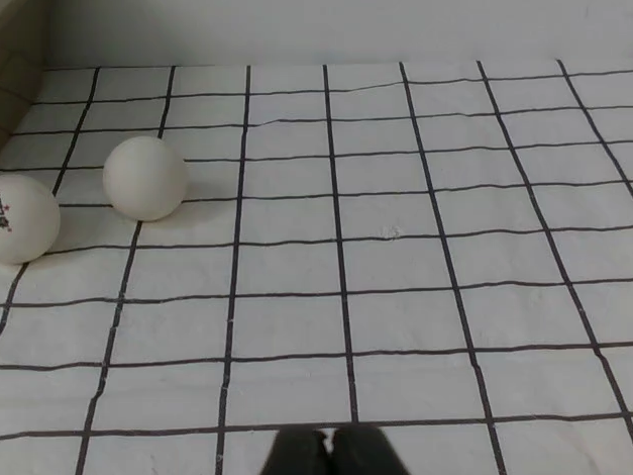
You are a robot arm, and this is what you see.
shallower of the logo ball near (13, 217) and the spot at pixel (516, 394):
The spot at pixel (516, 394)
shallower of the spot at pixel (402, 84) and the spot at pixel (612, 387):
The spot at pixel (612, 387)
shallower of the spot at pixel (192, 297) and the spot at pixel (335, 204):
The spot at pixel (192, 297)
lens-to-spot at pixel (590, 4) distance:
22in
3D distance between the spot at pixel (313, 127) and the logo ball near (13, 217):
7in
